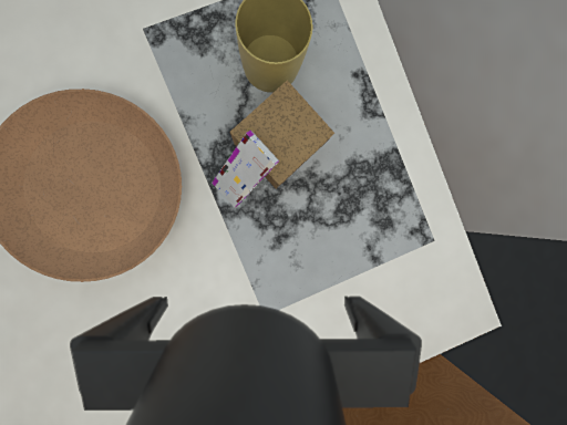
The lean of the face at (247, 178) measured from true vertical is 38 deg.
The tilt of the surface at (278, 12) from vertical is 2 deg.
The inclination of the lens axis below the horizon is 85 deg.
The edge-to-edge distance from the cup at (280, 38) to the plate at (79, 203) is 12 centimetres.
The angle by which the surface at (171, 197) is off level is 39 deg.
